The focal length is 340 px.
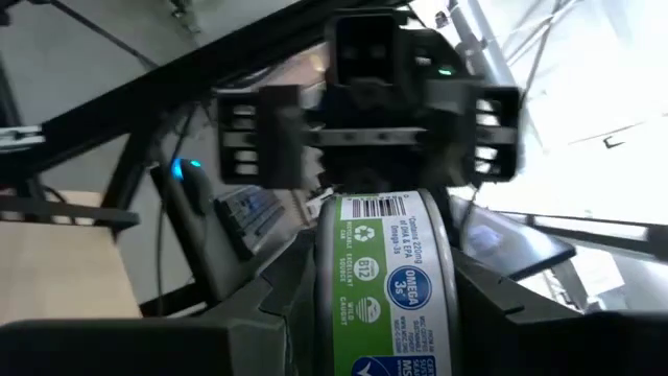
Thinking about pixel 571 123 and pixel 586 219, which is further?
pixel 571 123

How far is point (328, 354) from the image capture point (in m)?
0.077

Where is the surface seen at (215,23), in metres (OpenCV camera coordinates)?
(-1.276, -1.731, 3.490)

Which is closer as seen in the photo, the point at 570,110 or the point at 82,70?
the point at 82,70

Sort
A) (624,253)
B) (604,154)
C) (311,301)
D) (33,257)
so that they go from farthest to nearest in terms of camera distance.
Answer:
(604,154) > (624,253) > (33,257) > (311,301)

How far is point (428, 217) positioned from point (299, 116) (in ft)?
0.417

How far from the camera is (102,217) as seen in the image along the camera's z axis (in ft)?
0.918

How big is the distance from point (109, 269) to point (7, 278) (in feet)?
0.275

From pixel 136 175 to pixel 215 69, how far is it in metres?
0.134

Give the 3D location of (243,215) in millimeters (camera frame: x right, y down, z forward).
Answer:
(-228, 61, 816)

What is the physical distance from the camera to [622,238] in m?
1.722

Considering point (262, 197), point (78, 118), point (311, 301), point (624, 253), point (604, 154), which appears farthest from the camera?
point (604, 154)

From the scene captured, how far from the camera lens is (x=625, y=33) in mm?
2158

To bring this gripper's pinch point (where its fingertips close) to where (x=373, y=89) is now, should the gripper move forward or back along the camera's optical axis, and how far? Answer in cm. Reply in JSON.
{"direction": "forward", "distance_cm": 10.7}

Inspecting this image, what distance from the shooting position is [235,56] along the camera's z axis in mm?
327

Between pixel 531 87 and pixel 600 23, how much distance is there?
0.899m

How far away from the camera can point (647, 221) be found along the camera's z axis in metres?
1.597

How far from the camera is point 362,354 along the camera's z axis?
76mm

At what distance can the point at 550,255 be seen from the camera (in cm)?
56.7

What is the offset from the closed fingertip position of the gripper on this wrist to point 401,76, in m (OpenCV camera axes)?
(0.030, -0.091, 0.108)

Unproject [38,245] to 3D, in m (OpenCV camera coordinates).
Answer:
(-0.228, 0.042, 0.254)

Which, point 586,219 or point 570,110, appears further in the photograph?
point 570,110

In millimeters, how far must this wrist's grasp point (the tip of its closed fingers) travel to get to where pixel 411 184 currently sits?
120

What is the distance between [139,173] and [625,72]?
298.6 centimetres

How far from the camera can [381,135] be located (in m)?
0.212

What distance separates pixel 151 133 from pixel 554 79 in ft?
11.017

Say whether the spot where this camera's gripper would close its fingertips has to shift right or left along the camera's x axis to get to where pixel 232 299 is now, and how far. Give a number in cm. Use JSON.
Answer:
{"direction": "left", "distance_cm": 3.1}
